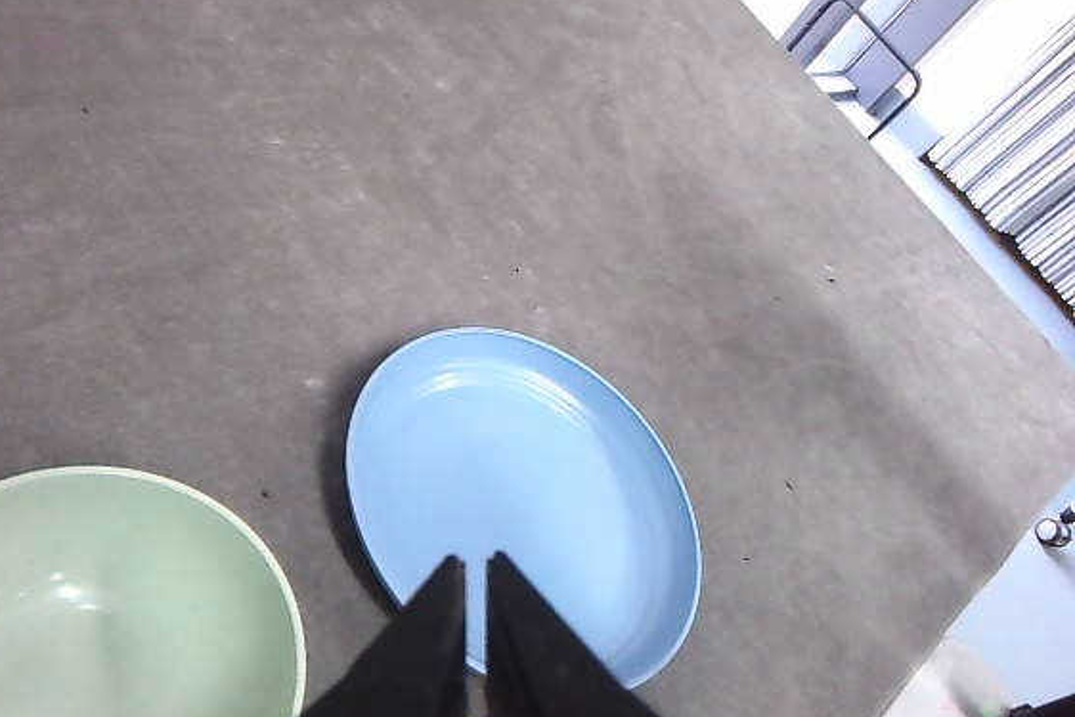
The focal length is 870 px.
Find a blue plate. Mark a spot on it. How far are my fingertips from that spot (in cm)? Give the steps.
Where the fingertips would meet: pixel (484, 580), depth ≈ 12.3 cm
Blue plate: pixel (490, 442), depth ≈ 46.6 cm
Ahead = object depth − fingertip depth = 46.6 − 12.3 = 34.3 cm
Right of the fingertips ≈ 0.6 cm
Down from the fingertips ≈ 0.8 cm
Total distance = √(ahead² + right² + down²) = √(34.3² + 0.6² + 0.8²) = 34.3 cm
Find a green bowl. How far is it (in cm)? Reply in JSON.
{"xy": [83, 647], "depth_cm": 32.7}
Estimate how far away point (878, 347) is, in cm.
73.2
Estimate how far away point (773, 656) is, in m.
0.480
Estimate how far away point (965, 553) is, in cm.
61.8
